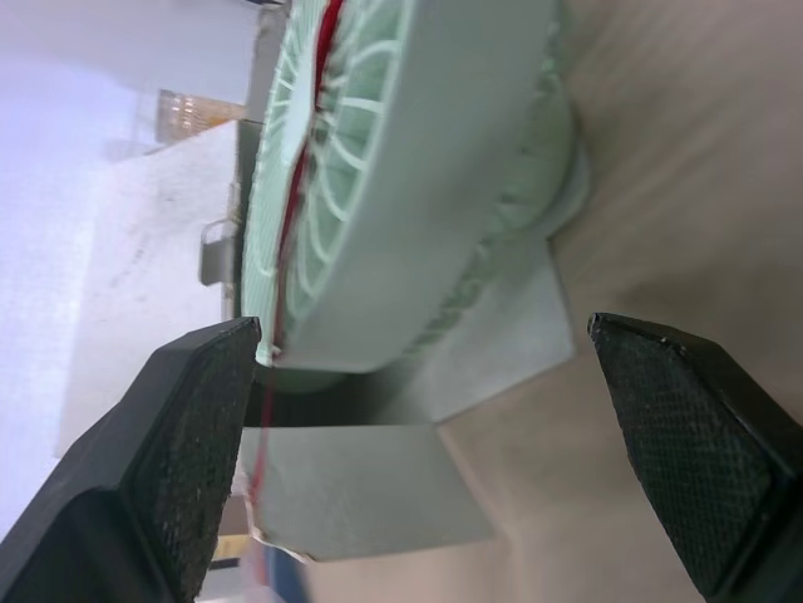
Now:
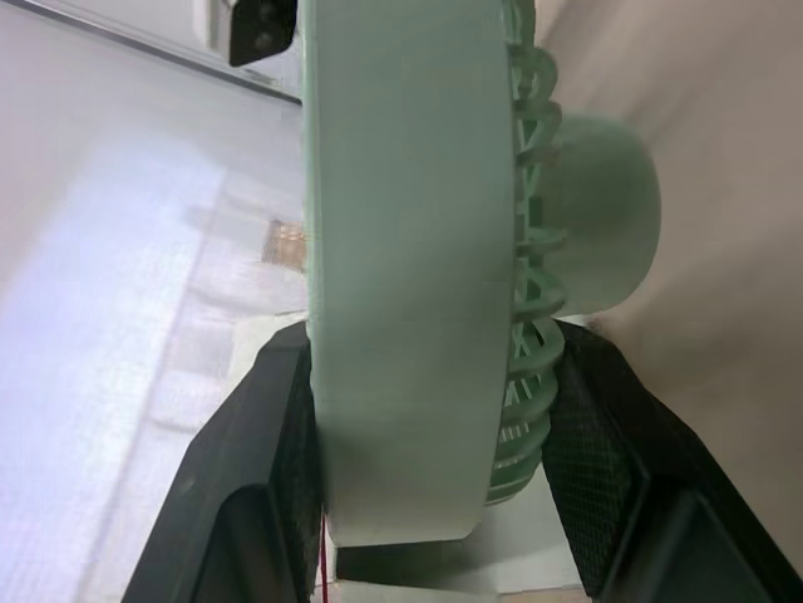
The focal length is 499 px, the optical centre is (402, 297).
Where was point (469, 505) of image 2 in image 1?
moved
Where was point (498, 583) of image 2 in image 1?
[437, 405]
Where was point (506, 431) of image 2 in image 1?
on the gripper
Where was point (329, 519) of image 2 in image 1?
on the gripper
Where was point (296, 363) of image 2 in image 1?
on the gripper
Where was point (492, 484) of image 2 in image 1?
on the gripper
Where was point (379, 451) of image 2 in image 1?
moved
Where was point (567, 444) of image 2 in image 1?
on the gripper
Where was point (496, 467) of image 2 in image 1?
on the gripper
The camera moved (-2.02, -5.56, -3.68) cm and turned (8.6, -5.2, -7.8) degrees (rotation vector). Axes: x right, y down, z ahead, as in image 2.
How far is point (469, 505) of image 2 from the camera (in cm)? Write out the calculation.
Match in image 1: it moved, so can't triangulate
Depth ≈ 7.4 cm
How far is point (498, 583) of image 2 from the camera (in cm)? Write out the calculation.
Match in image 1: (437, 405)
Lens distortion: small
Without the rotation = (437, 405) rotated by (-8.6, 5.2, 7.8) degrees = (464, 495)
Parallax in y = 495 - 583 = -88 px
Pixels from centre = 495 - 297 = 198 px
Depth = (focal length · move down - pixels from centre · move ahead) / parallax = (499 · (-5.56) - 198 · (-3.68)) / (-88) = (-2774.44 - (-728.64)) / (-88) = -2045.8 / (-88) = 23.2 cm
